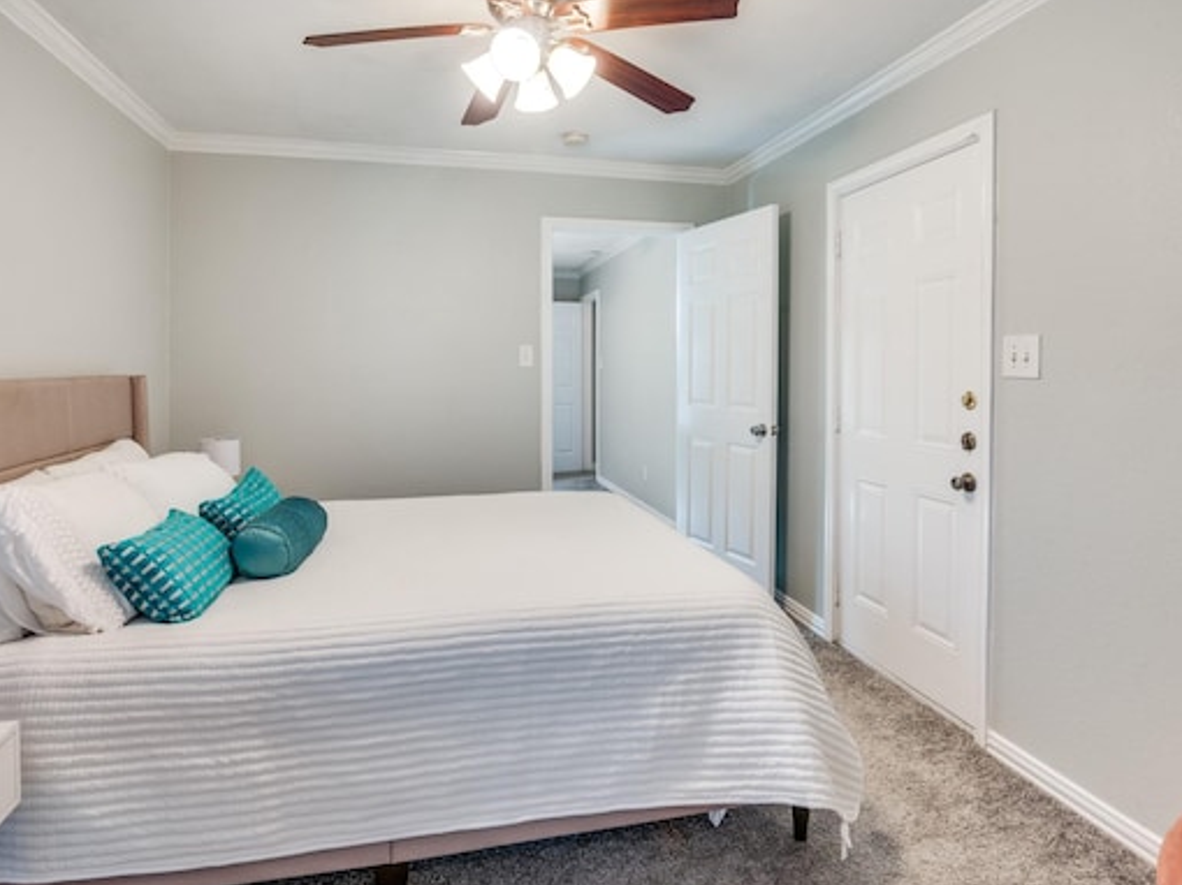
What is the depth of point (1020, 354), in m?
2.109
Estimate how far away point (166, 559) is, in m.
1.541
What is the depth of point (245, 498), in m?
2.086
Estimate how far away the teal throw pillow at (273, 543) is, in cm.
186.0
